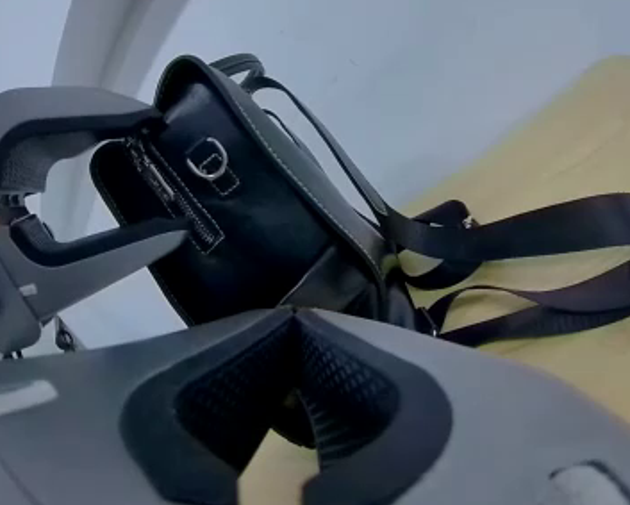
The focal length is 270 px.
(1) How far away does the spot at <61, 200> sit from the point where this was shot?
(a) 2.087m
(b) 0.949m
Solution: (b) 0.949m
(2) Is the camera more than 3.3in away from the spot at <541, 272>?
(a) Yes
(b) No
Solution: (a) Yes
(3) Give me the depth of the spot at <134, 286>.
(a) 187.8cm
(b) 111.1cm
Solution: (b) 111.1cm
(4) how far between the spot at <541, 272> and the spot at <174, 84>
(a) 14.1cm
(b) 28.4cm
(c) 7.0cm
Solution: (b) 28.4cm
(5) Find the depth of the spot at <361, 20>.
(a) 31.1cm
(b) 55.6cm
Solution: (a) 31.1cm
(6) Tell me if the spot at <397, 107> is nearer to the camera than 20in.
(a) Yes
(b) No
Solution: (a) Yes
